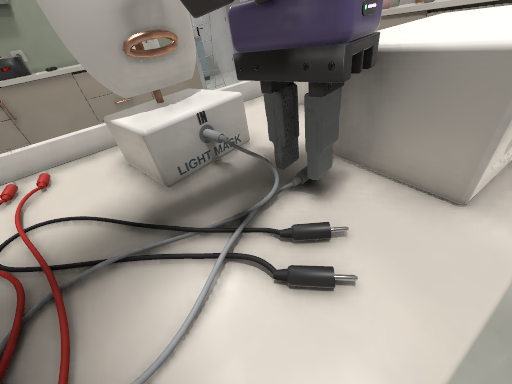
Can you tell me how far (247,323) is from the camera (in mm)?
131

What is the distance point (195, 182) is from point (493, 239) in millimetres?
259

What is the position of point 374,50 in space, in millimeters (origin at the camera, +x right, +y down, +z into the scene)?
(79, -94, 150)

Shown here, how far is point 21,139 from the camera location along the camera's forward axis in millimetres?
1721

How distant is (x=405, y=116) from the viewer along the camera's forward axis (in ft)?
0.59

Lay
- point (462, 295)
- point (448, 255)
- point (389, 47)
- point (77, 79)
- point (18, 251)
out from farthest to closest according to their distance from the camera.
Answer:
1. point (77, 79)
2. point (18, 251)
3. point (389, 47)
4. point (448, 255)
5. point (462, 295)

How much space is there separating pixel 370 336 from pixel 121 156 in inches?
15.42

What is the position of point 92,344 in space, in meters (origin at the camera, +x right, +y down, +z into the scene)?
(-0.097, 0.091, 0.135)

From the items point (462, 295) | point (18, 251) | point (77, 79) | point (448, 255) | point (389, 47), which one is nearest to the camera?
point (462, 295)

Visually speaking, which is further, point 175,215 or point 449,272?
point 175,215

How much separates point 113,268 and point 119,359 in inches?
2.86

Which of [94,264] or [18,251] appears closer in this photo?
[94,264]

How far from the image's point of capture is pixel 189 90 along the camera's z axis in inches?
13.83

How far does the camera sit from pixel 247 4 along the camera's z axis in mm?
152

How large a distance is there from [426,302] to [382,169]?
0.417 ft

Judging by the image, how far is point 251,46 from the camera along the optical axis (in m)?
0.17

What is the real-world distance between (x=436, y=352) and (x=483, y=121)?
139mm

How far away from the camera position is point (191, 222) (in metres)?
0.21

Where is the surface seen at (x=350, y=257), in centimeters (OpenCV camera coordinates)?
(6.5, 4.5, 15.6)

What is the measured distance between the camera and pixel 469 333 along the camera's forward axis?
112 mm

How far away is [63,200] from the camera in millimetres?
278

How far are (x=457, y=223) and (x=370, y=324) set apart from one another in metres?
0.11

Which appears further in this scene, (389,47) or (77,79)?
(77,79)
